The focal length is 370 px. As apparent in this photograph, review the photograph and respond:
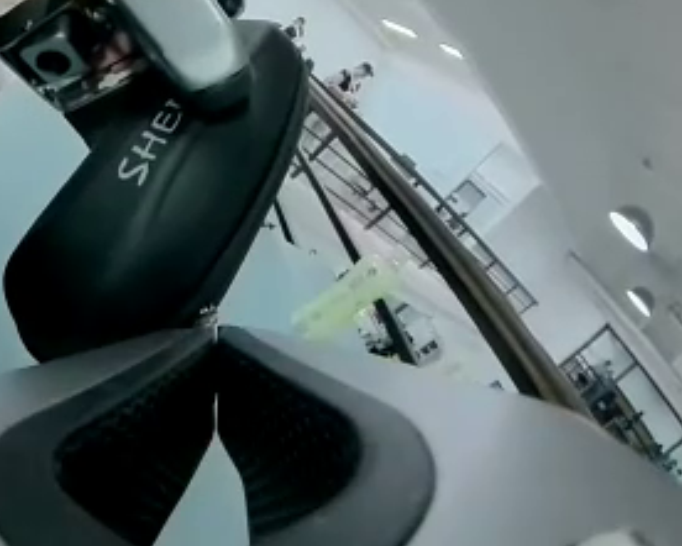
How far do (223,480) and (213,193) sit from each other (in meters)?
0.366

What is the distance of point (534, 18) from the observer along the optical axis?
10.369 ft

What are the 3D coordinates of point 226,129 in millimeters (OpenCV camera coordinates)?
(-36, -45, 110)

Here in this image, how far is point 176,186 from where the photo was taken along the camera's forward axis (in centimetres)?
10.3

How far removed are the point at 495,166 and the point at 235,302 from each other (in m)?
6.617

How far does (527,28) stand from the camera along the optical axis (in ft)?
10.700

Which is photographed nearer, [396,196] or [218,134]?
[218,134]

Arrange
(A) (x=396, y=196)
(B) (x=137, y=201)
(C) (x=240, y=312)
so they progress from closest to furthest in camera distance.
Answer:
(B) (x=137, y=201), (C) (x=240, y=312), (A) (x=396, y=196)

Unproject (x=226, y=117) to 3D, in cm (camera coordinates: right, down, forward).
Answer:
(-3.6, -4.9, 10.9)

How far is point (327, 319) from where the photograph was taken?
25.00 inches

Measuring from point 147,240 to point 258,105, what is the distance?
0.060 meters

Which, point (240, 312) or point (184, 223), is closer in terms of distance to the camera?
point (184, 223)

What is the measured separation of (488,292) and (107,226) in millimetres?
806

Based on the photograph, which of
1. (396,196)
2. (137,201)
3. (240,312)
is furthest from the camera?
(396,196)

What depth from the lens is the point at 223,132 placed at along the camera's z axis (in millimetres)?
109

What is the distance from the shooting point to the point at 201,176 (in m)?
0.107

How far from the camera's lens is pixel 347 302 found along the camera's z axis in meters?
0.621

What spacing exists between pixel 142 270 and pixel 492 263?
24.320ft

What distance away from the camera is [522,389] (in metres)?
0.721

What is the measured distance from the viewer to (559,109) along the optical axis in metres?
4.208

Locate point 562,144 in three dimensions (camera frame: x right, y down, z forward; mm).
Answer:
(3029, -1476, 4785)

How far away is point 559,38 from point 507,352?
4070mm

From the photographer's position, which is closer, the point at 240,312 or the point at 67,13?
the point at 67,13
